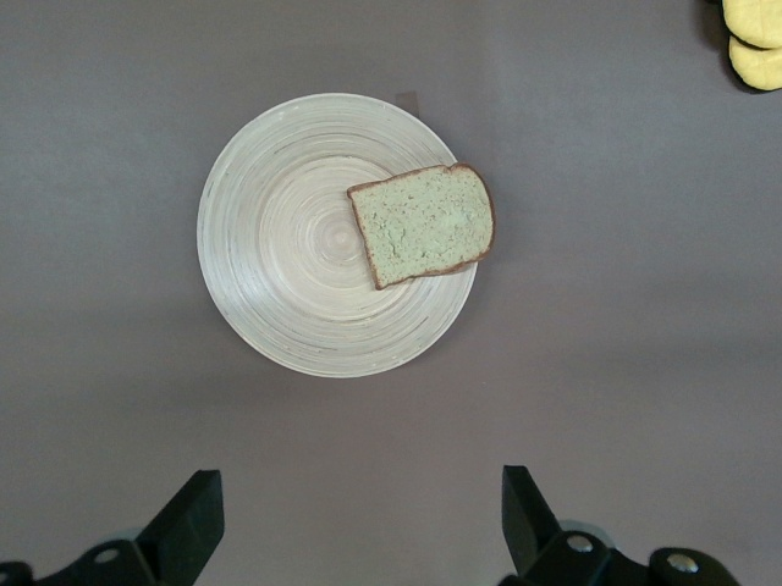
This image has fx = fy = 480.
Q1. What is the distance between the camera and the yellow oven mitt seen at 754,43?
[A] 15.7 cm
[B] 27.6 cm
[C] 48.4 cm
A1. C

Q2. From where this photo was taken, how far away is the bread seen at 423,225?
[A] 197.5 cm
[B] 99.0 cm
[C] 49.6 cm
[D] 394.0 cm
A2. C

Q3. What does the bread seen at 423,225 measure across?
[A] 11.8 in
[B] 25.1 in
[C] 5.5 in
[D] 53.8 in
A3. C

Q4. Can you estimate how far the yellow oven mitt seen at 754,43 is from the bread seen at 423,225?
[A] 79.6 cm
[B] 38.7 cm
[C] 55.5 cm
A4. B

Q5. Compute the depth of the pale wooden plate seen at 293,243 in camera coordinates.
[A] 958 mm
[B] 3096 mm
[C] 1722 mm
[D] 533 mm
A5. D

